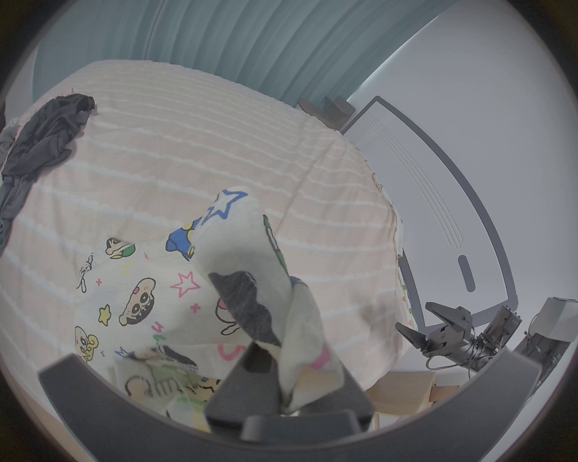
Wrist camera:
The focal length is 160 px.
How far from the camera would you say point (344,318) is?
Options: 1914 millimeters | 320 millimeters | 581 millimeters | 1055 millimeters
320 millimeters

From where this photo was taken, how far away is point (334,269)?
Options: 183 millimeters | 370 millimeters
370 millimeters

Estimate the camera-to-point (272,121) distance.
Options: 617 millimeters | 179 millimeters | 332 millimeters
617 millimeters

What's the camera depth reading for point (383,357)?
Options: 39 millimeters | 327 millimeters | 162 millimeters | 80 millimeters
327 millimeters

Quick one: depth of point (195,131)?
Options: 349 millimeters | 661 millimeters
349 millimeters

